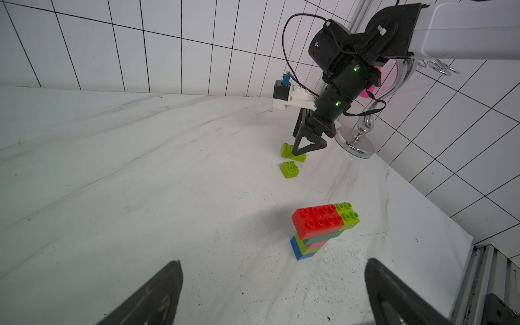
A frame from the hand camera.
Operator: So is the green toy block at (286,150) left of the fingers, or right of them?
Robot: right
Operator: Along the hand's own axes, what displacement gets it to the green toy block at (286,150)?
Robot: right 4.2 centimetres / down 8.9 centimetres / forward 35.1 centimetres
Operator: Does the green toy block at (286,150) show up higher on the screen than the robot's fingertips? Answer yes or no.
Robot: yes
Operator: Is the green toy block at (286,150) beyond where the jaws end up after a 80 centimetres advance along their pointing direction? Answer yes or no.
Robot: no
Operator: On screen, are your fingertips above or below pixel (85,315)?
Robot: above
